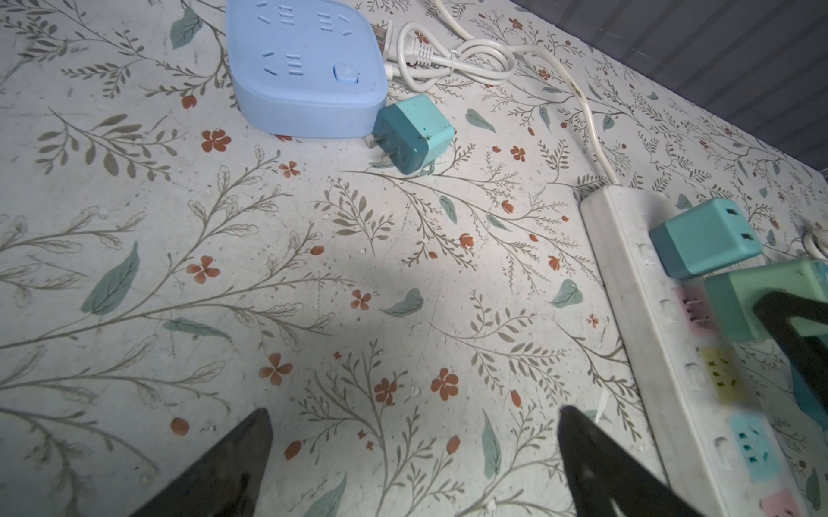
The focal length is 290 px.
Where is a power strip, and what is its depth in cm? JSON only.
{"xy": [729, 472], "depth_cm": 17.6}
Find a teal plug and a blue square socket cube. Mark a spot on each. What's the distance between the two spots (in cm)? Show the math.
Teal plug: at (412, 130), depth: about 19.8 cm
Blue square socket cube: at (705, 239), depth: about 20.0 cm
Gap across the image: about 21.4 cm
Depth gap = 20.0 - 19.8 = 0.2 cm
Distance = sqrt(gap across the image^2 + depth gap^2) = sqrt(21.4^2 + 0.2^2) = 21.4 cm
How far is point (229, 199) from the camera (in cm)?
17.0
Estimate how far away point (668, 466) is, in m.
0.193
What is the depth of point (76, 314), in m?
0.131
